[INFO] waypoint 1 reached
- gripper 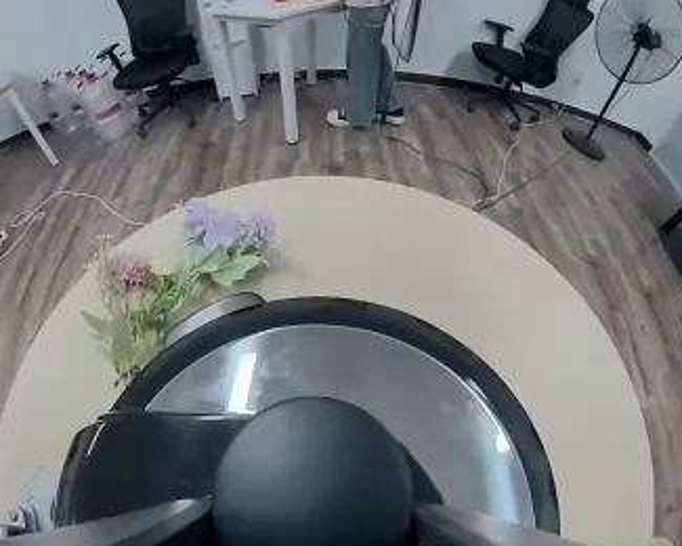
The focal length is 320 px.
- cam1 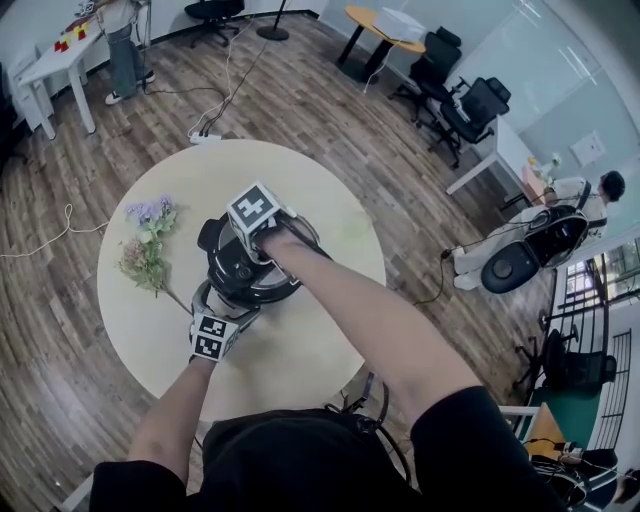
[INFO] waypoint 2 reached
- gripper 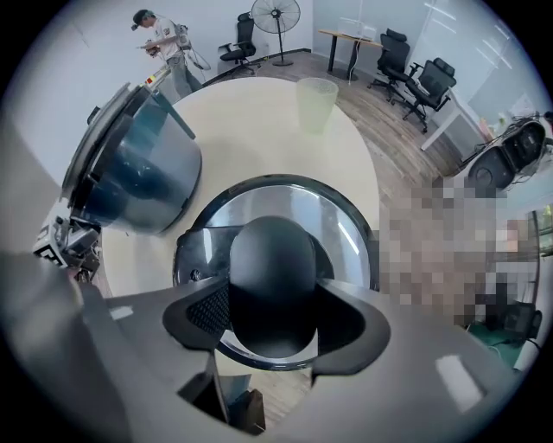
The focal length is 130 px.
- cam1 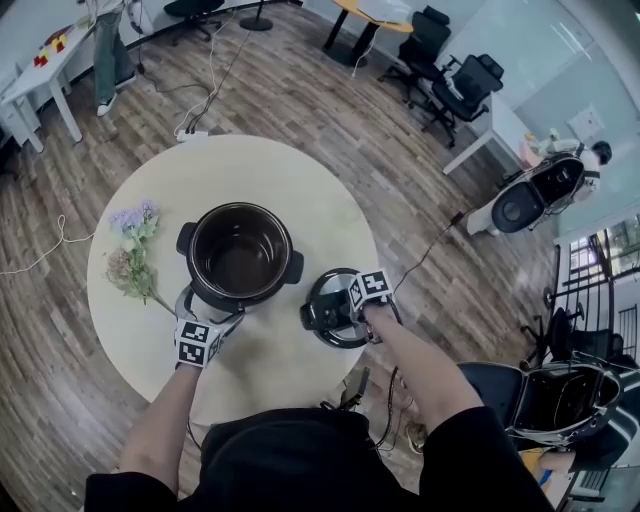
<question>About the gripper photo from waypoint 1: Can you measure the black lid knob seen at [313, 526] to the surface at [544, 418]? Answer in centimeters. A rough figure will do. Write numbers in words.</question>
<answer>forty-two centimetres</answer>
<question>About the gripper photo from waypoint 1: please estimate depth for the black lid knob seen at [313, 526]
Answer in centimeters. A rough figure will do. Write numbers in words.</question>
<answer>seven centimetres</answer>
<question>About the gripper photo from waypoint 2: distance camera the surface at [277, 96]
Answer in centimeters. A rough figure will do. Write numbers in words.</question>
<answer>thirty-one centimetres</answer>
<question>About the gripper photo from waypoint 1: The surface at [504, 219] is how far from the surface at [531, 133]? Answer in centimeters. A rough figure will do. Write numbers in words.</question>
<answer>one hundred twenty-eight centimetres</answer>
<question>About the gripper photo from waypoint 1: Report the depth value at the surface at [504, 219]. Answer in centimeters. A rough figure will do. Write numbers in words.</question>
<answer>one hundred seventy-two centimetres</answer>
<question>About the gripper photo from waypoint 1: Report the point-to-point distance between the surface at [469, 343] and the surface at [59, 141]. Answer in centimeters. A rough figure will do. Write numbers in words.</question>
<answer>three hundred sixty-two centimetres</answer>
